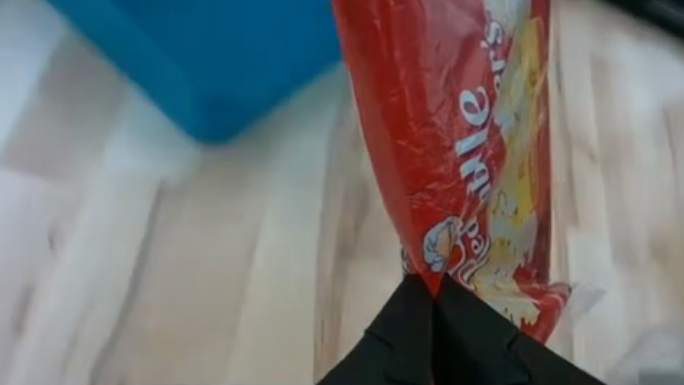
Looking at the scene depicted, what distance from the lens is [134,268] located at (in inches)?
9.41

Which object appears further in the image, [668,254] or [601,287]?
[668,254]

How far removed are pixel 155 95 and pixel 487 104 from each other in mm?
226

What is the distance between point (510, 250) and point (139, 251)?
18.7 cm

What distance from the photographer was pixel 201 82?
0.952ft

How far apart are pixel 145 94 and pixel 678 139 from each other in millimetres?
462

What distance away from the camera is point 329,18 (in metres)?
0.342

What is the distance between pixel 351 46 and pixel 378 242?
8.09 inches

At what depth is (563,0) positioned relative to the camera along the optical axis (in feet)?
1.468

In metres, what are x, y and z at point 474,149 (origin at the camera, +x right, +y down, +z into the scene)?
(0.028, -0.009, 0.098)

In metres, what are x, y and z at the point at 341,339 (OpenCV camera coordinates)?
(0.000, 0.081, 0.255)

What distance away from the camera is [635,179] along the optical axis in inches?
15.04

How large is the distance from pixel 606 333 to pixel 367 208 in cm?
19.4

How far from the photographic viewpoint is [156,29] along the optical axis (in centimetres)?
29.5

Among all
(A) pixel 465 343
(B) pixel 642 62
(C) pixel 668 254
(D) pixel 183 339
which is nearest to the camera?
(A) pixel 465 343

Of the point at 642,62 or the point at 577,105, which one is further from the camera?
the point at 642,62

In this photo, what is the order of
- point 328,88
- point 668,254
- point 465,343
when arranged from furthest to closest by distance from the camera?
point 668,254 → point 328,88 → point 465,343

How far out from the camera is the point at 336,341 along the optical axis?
0.254 m

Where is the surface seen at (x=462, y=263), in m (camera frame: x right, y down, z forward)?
(0.029, 0.017, 0.108)

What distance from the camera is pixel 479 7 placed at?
0.093 meters

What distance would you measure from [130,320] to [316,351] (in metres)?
0.092

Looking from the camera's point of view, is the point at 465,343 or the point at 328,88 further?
the point at 328,88

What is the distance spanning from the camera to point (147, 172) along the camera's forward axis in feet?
0.853
